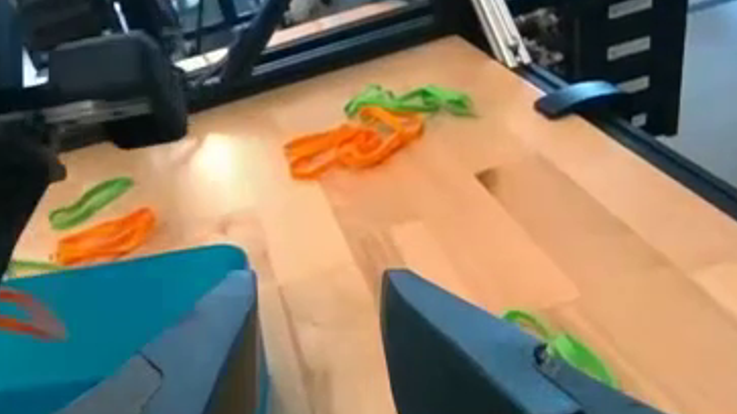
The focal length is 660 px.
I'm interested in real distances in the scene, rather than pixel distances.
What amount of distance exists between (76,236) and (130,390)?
43.2cm

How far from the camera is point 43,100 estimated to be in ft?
0.751

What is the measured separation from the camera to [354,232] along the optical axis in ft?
1.350

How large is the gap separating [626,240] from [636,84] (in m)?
0.440

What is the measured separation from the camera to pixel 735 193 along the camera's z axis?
1.241ft

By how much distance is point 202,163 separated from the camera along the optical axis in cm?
52.9

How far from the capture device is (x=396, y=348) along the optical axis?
102 millimetres

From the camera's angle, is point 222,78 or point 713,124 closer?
point 222,78

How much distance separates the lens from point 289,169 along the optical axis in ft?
1.618

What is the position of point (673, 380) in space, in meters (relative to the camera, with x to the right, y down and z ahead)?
(0.119, 0.069, 0.284)

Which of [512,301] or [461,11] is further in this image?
[461,11]

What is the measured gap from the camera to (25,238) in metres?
0.476

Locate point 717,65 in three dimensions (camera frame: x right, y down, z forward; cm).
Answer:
(109.1, -45.0, 226.3)

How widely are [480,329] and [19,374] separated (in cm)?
30.8

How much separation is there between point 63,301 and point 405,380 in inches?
9.92

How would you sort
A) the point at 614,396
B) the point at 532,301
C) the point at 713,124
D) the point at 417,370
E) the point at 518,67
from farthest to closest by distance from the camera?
the point at 713,124
the point at 518,67
the point at 532,301
the point at 417,370
the point at 614,396

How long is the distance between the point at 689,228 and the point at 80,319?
308 millimetres

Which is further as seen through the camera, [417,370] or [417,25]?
[417,25]

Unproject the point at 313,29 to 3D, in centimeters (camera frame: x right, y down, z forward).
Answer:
(-6.3, -19.9, 73.4)

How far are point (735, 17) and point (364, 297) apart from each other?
2646 millimetres

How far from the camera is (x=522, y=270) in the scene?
35.4 cm

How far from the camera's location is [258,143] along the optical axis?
0.539 metres

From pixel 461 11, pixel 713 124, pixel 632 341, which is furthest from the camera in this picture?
pixel 713 124
